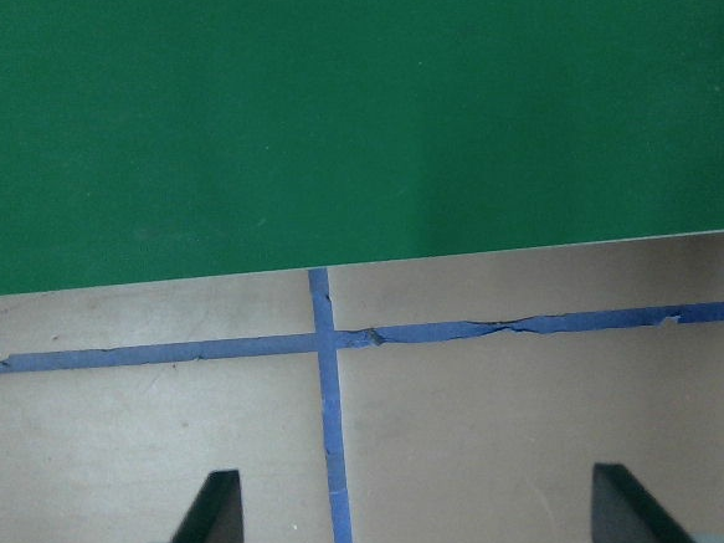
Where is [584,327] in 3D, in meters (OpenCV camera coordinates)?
(0.115, 0.029, 0.297)

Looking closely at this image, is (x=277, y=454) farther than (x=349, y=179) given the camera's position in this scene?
Yes

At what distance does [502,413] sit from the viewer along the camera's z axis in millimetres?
306

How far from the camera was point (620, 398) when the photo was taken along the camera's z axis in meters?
0.30

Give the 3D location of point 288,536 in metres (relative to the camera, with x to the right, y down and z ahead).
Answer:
(-0.041, 0.148, 0.323)

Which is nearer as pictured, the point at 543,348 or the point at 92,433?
the point at 543,348

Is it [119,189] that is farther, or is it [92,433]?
[92,433]

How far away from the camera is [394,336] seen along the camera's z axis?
304 mm

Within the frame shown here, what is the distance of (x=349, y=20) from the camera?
0.719ft

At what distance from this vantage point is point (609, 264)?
0.29 metres

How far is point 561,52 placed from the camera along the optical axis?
21.6 cm

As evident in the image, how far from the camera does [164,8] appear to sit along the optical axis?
22.3cm

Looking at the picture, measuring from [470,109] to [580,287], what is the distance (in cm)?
12.4

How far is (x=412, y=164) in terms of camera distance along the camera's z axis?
0.735ft

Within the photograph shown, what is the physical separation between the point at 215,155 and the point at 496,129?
110mm

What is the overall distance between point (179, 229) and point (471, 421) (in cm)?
18.0

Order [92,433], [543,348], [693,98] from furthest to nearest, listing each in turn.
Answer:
[92,433] > [543,348] > [693,98]

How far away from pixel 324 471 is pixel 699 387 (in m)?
0.20

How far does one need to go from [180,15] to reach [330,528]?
26.5 centimetres

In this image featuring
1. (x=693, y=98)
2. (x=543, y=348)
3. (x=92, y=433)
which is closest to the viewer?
(x=693, y=98)

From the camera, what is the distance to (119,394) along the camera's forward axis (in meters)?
0.32

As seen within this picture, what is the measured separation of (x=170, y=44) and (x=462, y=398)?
21.7 cm

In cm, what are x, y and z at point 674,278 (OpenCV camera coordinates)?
(15.9, 0.4, 29.1)
